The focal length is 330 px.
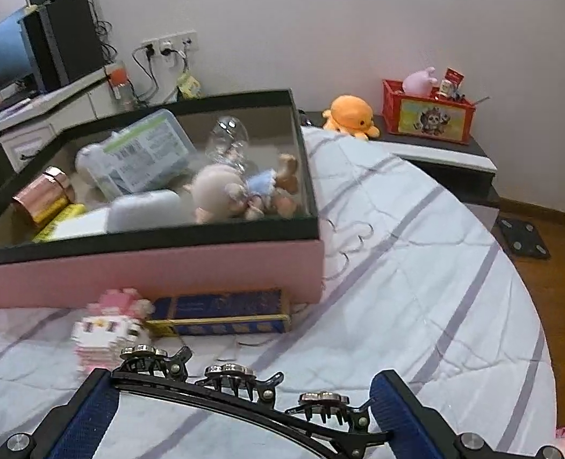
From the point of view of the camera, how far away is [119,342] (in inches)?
5.54

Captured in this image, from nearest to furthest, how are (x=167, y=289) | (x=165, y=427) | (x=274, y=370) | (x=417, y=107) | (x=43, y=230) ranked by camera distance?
(x=165, y=427) < (x=274, y=370) < (x=167, y=289) < (x=43, y=230) < (x=417, y=107)

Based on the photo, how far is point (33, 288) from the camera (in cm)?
17.2

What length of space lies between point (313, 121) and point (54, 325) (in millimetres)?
1116

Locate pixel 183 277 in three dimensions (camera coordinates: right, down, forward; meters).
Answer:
(-0.053, 0.025, 0.170)

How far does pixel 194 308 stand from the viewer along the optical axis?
6.69 inches

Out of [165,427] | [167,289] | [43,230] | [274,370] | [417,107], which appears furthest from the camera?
[417,107]

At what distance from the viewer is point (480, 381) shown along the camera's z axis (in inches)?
5.38

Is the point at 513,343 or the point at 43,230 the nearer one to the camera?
the point at 513,343

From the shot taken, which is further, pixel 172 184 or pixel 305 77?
pixel 305 77

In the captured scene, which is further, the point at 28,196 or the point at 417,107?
the point at 417,107

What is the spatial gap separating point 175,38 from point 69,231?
1.268 metres

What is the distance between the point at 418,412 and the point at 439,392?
75 millimetres

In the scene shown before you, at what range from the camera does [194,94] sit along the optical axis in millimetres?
1193

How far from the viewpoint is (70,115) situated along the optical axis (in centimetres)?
96.3

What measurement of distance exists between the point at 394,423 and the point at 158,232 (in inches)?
5.17

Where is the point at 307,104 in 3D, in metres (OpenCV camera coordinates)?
(0.111, -0.520, 1.308)

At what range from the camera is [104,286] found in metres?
0.172

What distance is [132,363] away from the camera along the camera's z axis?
9.6 centimetres

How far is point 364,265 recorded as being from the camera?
0.204 m

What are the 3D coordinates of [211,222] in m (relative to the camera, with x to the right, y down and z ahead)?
(-0.033, -0.003, 0.153)

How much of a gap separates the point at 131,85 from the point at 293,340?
1.447 metres

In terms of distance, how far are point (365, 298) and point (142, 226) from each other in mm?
132
